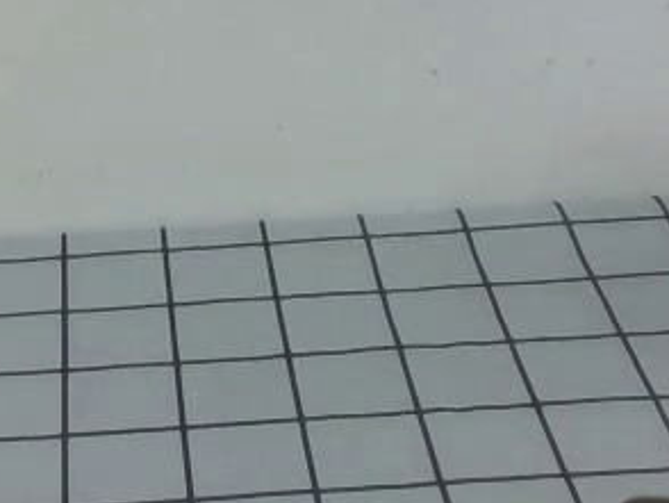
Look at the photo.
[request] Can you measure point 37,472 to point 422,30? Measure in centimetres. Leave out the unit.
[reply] 28
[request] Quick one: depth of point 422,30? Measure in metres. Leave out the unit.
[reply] 0.69
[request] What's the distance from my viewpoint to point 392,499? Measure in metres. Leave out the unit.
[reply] 0.58
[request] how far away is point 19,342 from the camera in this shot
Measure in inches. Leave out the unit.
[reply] 26
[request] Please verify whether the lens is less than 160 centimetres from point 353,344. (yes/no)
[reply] yes
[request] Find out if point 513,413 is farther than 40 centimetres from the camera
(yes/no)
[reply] yes
